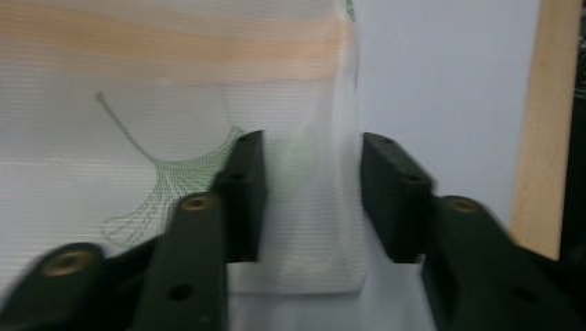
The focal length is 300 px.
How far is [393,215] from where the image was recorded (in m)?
0.081

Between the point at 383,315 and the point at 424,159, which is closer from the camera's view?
the point at 383,315

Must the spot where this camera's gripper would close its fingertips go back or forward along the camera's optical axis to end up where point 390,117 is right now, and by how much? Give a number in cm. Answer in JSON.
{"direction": "forward", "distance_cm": 3.1}

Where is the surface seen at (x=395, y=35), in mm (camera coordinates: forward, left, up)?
(154, -53, 67)

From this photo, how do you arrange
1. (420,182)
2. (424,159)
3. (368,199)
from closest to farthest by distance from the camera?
(420,182) → (368,199) → (424,159)

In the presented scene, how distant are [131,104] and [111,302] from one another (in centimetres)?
8.1

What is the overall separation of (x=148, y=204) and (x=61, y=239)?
2.9 cm

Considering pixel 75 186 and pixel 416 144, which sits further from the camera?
pixel 416 144

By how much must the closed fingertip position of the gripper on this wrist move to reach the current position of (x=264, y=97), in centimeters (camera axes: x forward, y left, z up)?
(1.3, 2.2, 3.0)

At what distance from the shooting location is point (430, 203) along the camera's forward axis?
0.254ft

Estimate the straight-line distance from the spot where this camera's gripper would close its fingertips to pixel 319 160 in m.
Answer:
0.004

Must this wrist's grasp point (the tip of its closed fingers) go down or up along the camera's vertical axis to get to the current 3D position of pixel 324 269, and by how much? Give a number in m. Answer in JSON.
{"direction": "down", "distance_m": 0.034}

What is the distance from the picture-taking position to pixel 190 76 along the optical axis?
0.124m

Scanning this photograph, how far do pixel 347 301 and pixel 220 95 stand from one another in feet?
0.304

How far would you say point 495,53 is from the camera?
15.1 centimetres

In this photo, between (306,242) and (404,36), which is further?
(404,36)

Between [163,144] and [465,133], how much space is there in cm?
13.3

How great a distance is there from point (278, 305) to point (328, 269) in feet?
0.071

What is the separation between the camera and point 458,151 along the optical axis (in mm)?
138

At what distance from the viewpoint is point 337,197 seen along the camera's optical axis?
10.9 centimetres

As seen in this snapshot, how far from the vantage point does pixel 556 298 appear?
5.1cm

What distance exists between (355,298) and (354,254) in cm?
1.6

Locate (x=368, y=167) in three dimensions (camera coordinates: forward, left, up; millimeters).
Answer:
(100, -25, -1)

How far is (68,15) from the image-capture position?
12.9 cm

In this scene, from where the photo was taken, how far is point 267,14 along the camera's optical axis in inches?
5.01

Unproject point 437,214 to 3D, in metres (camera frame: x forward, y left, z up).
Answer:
(0.073, -0.035, -0.012)

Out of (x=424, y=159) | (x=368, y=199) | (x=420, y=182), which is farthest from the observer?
(x=424, y=159)
